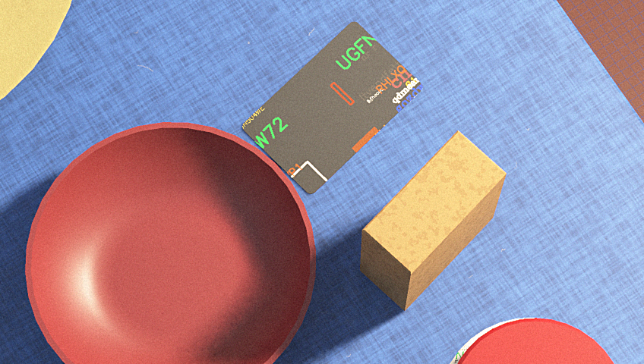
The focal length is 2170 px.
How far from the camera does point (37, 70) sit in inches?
46.04

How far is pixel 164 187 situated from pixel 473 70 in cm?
17.8

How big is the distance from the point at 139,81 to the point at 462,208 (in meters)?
0.213

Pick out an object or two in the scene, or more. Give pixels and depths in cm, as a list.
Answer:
- box (430, 220): 105.0 cm
- card (332, 107): 116.3 cm

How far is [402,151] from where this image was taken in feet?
3.797

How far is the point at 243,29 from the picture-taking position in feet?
3.854

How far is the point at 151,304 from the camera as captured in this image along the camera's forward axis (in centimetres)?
113.3

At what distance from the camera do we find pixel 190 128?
3.697 ft

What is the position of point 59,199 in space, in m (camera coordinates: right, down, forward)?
(-0.136, 0.009, 1.123)

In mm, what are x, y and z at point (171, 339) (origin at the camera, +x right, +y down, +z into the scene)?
(-78, 82, 1128)

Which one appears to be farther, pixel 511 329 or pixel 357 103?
pixel 357 103

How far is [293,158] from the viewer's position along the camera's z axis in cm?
115.6

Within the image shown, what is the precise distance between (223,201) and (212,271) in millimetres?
38

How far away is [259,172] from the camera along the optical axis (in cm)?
112.9

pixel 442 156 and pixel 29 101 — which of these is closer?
pixel 442 156

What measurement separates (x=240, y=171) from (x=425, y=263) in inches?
5.04

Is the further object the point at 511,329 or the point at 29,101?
the point at 29,101

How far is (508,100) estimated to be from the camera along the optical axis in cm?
116.4
